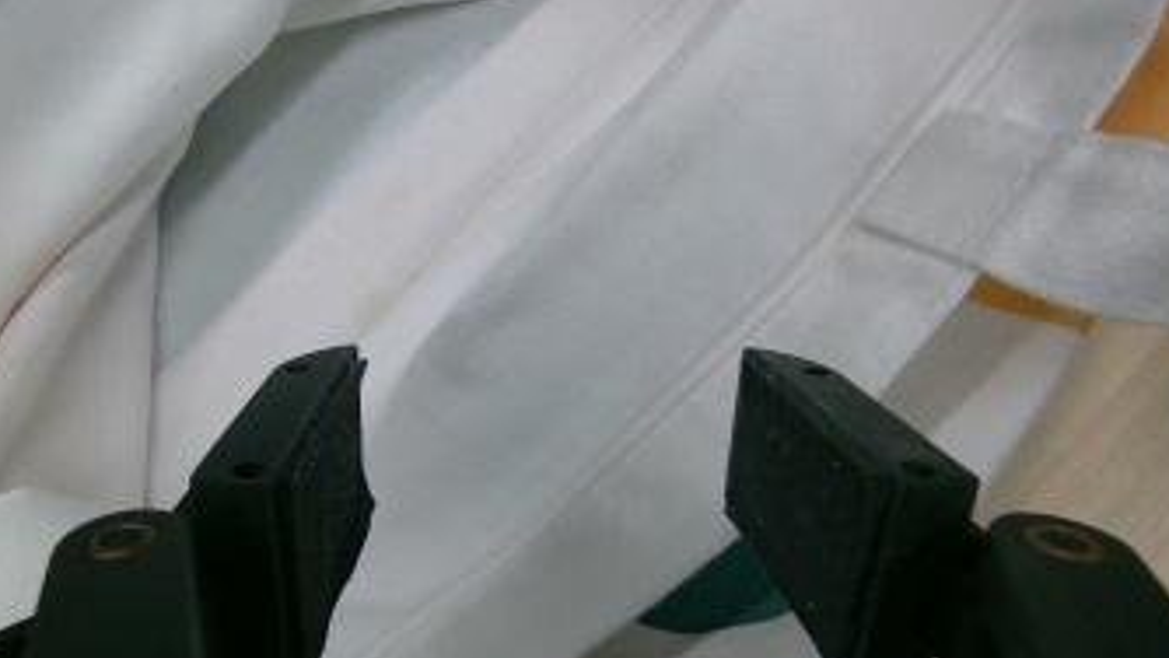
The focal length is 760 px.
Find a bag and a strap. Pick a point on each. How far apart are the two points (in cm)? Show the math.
Bag: at (19, 376), depth ≈ 16.4 cm
Strap: at (1086, 215), depth ≈ 10.6 cm
Offset across the image ≈ 18.8 cm
Depth offset = 16.4 - 10.6 = 5.8 cm
Total distance = sqrt(offset across the image^2 + depth offset^2) = sqrt(18.8^2 + 5.8^2) = 19.7 cm
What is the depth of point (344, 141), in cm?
20.4
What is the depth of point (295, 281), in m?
0.194
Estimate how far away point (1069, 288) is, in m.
0.107
